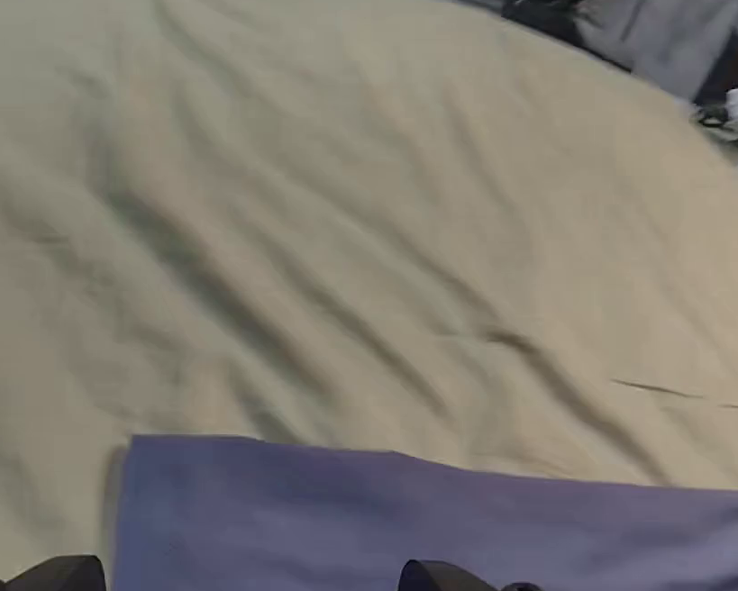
hey which is further back, point column 491, row 305 or point column 139, row 290
point column 491, row 305
hey which is further back, point column 43, row 350 or point column 0, row 504
point column 43, row 350
hey which is further back, point column 469, row 440 or point column 216, row 177
point column 216, row 177
how far is it point column 469, row 440 to point column 43, row 350
~15.6 cm
Judging from the image, how far is point column 491, row 305 from point column 0, row 504?
~21.5 cm
How far is point column 195, row 133 from me, looking through this camera?
~26.0 cm
